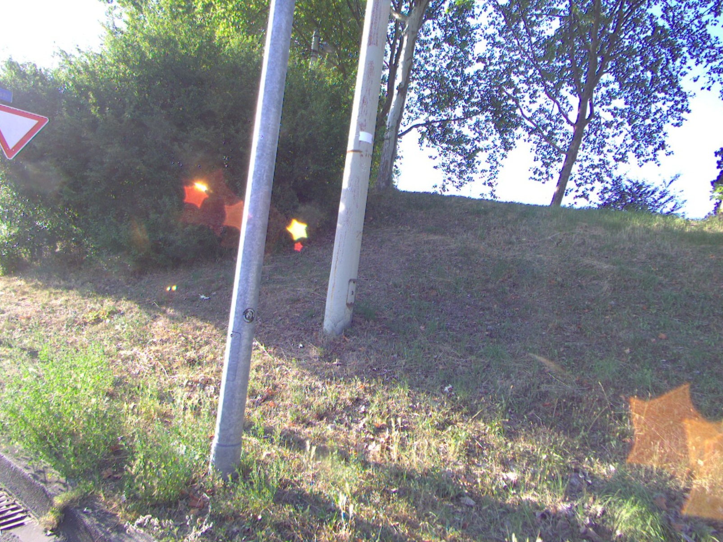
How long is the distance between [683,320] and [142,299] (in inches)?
323

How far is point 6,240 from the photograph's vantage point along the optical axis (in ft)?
30.4

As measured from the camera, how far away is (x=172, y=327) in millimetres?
6230

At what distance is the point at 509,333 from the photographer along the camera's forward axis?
5.77 meters

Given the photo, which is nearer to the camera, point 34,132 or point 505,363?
point 505,363

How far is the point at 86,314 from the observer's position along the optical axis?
7.02m

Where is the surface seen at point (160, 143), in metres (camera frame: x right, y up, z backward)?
(-3.83, 2.33, -8.56)

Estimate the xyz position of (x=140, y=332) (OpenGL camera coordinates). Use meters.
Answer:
(-3.09, -0.83, -6.23)

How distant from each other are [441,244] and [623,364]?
4.96 m

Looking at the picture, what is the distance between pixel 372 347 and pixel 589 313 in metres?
3.36

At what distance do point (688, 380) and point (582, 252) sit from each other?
181 inches

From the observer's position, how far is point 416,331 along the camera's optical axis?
571 centimetres

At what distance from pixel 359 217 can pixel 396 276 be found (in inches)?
95.3

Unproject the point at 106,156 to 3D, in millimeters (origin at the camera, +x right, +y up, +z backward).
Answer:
(-4803, 2083, -8494)

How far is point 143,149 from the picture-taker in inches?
363

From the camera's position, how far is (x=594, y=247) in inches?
352

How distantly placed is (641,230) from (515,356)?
19.9 feet

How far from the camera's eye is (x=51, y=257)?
975 centimetres

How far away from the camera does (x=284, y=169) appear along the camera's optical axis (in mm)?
9956

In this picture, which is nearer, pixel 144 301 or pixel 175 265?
pixel 144 301

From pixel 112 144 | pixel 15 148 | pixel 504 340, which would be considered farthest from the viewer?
pixel 112 144

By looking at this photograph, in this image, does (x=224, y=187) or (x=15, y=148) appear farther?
(x=224, y=187)

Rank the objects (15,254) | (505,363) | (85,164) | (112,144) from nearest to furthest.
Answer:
1. (505,363)
2. (112,144)
3. (85,164)
4. (15,254)
